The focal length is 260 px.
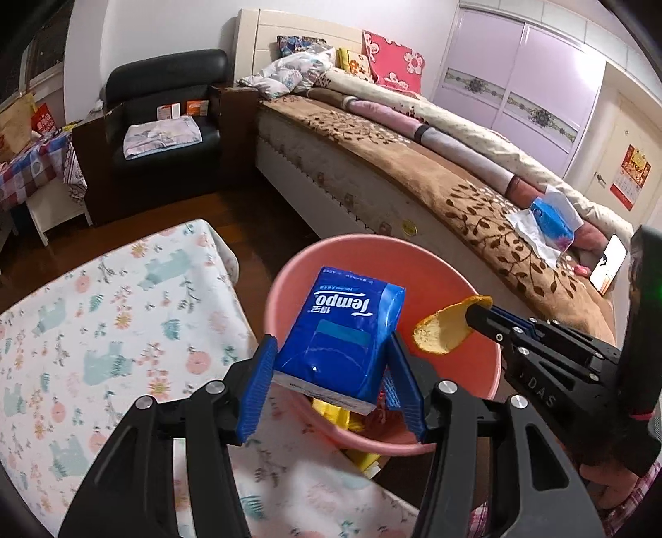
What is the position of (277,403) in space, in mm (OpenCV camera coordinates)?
(-40, 96, 168)

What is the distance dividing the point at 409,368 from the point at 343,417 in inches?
7.93

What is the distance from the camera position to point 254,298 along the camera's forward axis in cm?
81.5

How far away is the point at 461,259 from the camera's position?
1.547 feet

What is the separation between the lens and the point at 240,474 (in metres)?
0.127

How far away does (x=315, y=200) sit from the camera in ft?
2.835

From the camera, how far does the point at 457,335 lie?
16.7 centimetres

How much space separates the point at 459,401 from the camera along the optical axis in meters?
0.066

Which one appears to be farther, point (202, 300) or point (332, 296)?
point (202, 300)

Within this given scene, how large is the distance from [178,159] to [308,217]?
0.640 metres

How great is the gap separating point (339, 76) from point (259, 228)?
33.33 inches

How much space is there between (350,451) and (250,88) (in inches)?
52.40

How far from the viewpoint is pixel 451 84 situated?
2.044 meters

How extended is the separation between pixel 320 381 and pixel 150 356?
16.6cm

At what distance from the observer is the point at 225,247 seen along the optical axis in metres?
0.375

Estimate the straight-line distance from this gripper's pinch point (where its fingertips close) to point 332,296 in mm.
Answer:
23

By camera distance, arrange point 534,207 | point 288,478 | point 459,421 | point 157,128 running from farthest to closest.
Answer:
point 157,128 → point 534,207 → point 288,478 → point 459,421

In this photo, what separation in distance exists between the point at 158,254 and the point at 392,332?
260mm

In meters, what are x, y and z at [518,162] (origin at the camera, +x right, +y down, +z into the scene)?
(0.534, -0.315, 0.534)

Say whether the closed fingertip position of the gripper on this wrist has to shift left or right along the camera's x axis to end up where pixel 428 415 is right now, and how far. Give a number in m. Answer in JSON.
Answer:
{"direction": "right", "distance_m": 0.030}

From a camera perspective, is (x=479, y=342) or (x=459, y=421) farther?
(x=479, y=342)

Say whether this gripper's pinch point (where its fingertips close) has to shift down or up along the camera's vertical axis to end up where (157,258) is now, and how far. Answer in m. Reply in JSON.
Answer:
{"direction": "up", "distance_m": 0.050}

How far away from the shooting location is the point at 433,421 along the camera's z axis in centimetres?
6.3

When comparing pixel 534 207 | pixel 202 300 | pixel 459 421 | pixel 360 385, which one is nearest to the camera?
pixel 459 421

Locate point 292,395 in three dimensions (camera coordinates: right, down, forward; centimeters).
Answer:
(-2.5, 7.7, 14.7)

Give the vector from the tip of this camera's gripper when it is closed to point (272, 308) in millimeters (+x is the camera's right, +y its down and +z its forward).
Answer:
(-44, -8, 58)

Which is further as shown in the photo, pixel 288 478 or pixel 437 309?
pixel 437 309
